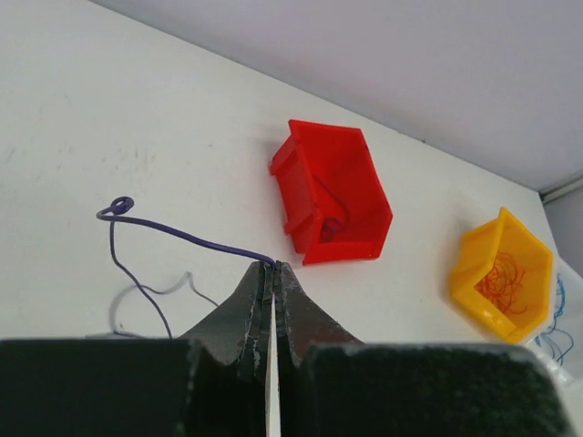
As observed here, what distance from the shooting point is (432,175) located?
0.73 metres

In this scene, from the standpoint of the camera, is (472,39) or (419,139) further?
(419,139)

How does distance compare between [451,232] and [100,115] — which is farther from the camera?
[451,232]

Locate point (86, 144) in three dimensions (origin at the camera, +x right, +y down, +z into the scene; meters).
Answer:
(-0.237, -0.085, 0.447)

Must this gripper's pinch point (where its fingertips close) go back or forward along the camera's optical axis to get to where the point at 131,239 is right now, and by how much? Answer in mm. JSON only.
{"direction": "forward", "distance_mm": 273}

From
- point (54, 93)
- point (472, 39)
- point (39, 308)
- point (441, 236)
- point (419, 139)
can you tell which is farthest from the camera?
point (419, 139)

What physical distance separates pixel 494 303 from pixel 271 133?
445mm

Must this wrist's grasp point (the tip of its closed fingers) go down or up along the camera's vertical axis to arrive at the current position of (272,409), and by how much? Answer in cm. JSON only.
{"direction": "down", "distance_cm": 3.2}

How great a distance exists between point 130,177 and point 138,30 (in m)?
0.25

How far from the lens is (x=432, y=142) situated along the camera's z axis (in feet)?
2.61

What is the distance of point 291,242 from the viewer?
51.9 centimetres

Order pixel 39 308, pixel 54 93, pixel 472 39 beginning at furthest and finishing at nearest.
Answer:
pixel 472 39, pixel 54 93, pixel 39 308

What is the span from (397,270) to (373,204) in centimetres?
11.9

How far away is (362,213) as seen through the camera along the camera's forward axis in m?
0.55

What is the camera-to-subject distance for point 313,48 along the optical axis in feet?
2.04

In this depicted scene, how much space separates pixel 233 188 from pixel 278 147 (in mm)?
112

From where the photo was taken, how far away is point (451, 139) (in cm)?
78.8

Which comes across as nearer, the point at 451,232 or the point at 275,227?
the point at 275,227

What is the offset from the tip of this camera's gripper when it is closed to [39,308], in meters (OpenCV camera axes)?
(-0.226, 0.063, 0.204)

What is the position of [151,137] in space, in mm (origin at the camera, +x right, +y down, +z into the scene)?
(-176, -101, 492)

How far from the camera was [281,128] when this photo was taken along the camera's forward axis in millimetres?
606

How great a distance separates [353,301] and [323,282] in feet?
0.16

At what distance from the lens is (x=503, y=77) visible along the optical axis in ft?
2.17

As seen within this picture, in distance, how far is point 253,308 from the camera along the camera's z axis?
0.313 feet

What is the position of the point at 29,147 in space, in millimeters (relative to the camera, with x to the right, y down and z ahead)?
(-283, -76, 415)

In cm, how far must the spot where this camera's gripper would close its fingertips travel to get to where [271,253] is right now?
35.0

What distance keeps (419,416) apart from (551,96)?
82.7cm
